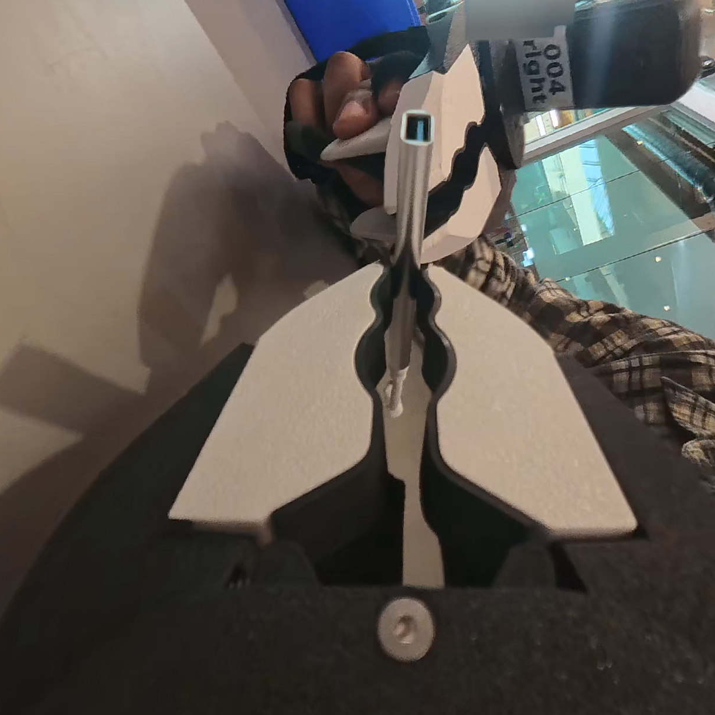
What's the range from the camera to the point at (394, 142)?
Options: 28.5 cm | 20.3 cm | 39.9 cm | 14.5 cm
14.5 cm
Please tell me the depth of the point at (535, 61) as seen from the camera.
Options: 21.3 cm | 10.7 cm | 15.1 cm | 30.0 cm
21.3 cm
what is distance between the point at (290, 287) and the point at (535, 61)
Options: 17.2 cm | 34.7 cm
17.2 cm
How far is the point at (582, 221) from where the picture was taken?
Options: 199.6 cm | 587.5 cm | 342.4 cm
342.4 cm
